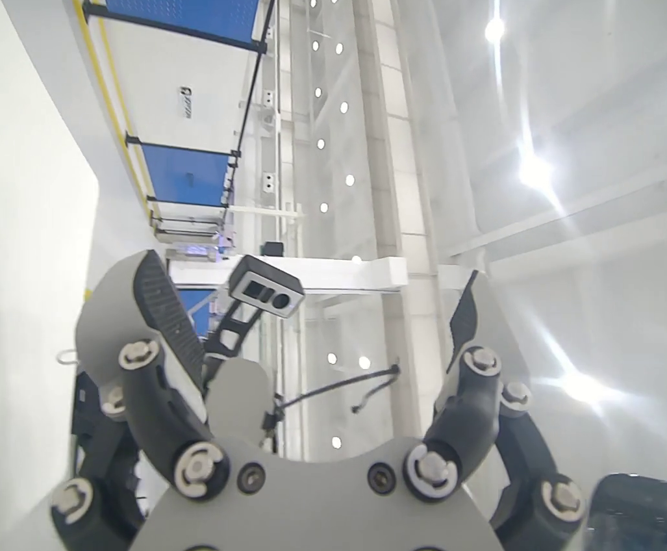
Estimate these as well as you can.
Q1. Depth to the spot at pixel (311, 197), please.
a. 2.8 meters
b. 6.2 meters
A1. b

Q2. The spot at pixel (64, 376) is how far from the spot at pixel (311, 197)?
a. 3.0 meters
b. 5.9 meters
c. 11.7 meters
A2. b

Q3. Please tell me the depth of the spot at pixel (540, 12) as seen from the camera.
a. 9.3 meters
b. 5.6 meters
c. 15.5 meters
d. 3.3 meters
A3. d

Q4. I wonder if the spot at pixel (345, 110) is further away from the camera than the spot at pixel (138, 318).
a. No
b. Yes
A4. b

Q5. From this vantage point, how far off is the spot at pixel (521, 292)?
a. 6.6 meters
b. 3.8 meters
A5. b

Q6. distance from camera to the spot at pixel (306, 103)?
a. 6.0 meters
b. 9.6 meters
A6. a

